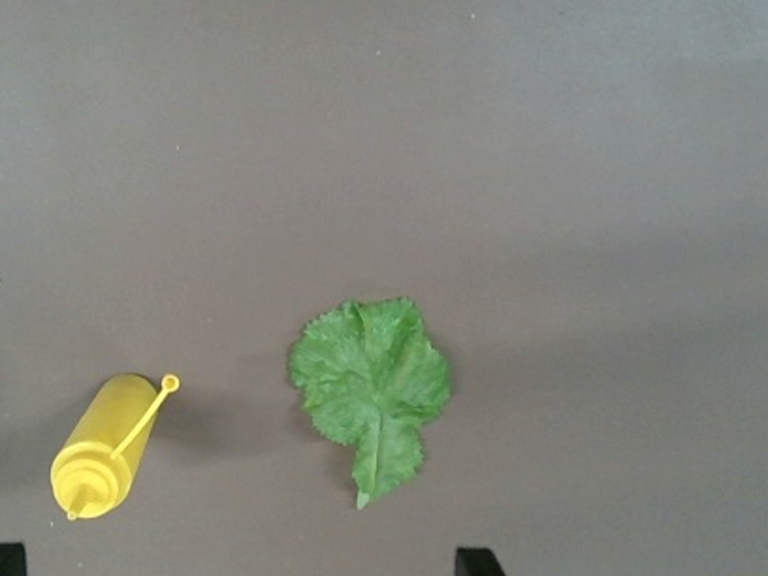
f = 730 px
Operator: need width of the crinkled green lettuce leaf @ 369,371
Measure in meters. Number only.
Robot: 0.113
Operator: When you look at this photo, can you tell me which of the two, the yellow squeeze bottle @ 93,473 or the crinkled green lettuce leaf @ 369,371, is positioned farther away from the camera that took it?
Robot: crinkled green lettuce leaf
